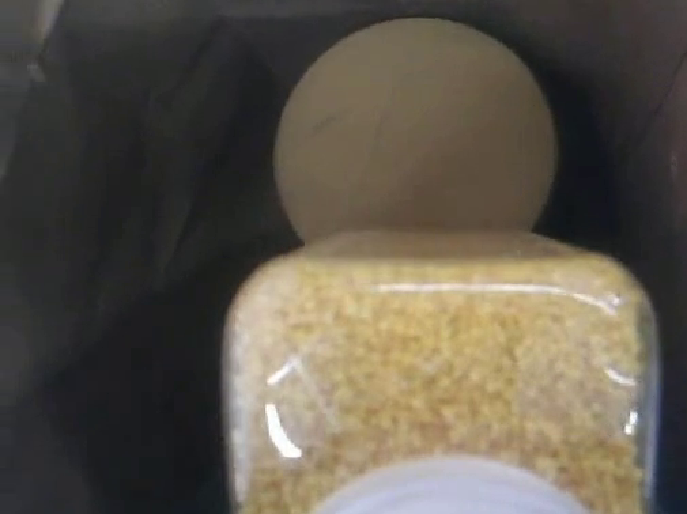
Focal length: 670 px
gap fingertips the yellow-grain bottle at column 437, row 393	48 mm
